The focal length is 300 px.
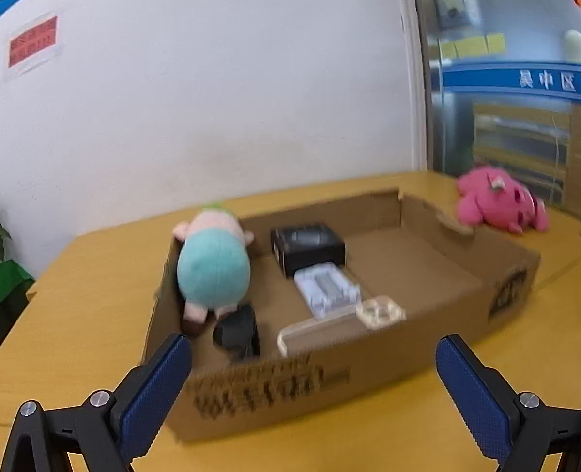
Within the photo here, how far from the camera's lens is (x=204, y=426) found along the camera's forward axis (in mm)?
205

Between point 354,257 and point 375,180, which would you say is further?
point 375,180

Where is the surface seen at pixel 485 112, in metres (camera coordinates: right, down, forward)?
(0.680, -0.453, 0.825)

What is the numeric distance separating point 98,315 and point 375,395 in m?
0.437

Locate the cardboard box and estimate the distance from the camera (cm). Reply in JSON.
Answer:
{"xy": [415, 351], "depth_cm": 23.9}

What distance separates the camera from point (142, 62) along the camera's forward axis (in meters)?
0.735

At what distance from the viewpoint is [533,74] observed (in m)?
0.570

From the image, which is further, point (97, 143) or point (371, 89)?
point (371, 89)

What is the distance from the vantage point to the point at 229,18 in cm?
75.6

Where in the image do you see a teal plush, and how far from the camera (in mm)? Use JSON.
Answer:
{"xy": [214, 273], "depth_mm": 335}

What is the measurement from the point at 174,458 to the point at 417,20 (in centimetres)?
141.3

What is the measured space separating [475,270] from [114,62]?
3.580 feet

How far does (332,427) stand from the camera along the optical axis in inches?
8.61

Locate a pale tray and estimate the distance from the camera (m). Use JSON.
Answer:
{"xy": [328, 293], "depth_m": 0.372}

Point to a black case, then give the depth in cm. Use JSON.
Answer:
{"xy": [309, 249], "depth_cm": 43.0}

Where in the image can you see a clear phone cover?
(343, 327)

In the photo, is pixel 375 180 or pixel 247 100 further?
pixel 375 180

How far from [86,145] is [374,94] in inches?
40.00

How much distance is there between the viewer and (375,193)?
0.541m

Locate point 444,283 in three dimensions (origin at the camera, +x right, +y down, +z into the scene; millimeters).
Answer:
(223, 68, 388)

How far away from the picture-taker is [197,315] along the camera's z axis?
0.345 metres

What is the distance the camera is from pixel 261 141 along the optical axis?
3.081 ft
